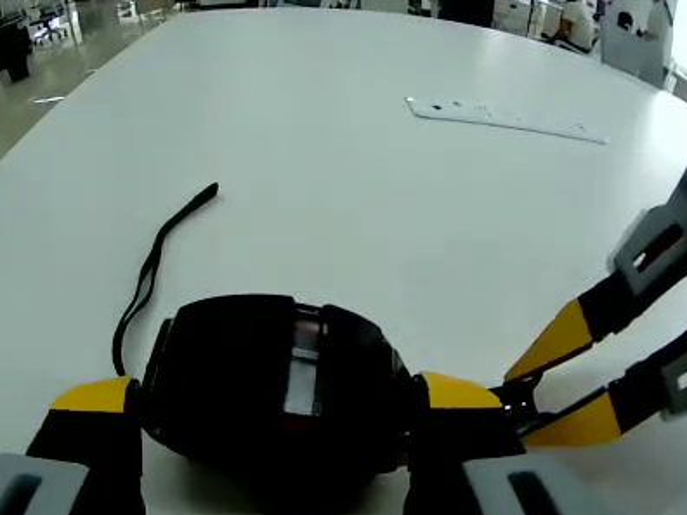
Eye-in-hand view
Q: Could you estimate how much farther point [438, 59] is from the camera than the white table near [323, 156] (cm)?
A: 22.2 centimetres farther.
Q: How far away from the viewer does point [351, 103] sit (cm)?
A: 36.0 centimetres.
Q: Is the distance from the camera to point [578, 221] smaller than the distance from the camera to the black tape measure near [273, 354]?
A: nope
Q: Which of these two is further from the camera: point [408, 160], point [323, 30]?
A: point [323, 30]
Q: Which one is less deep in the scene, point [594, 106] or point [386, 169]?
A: Point [386, 169] is closer.
